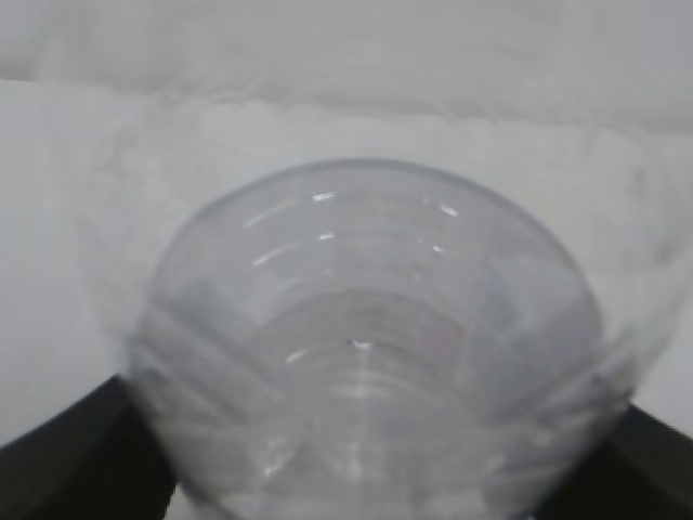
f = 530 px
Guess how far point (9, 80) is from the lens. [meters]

0.363m

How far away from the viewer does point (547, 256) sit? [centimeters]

25.2cm

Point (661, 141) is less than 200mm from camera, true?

no

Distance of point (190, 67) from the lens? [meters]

0.348m

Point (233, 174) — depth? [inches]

11.5in

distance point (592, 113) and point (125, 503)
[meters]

0.350m

